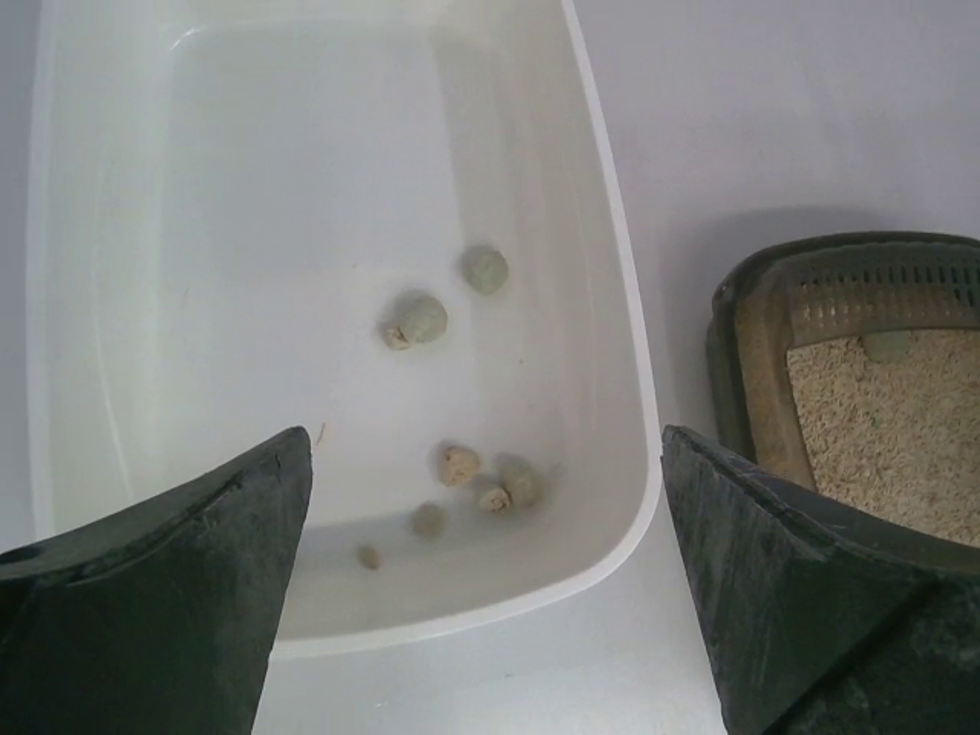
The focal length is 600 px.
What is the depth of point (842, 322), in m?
0.396
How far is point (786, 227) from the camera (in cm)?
48.9
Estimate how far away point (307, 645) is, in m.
0.289
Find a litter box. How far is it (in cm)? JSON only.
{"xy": [256, 172], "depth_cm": 43.2}
